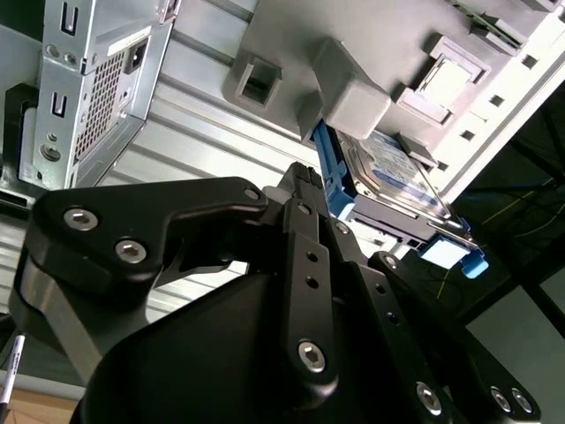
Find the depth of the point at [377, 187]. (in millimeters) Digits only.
223

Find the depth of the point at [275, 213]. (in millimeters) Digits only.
123

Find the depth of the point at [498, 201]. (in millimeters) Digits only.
1391

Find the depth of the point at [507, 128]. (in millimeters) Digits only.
353

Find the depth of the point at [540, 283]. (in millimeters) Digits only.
1186

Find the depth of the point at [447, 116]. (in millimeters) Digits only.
326

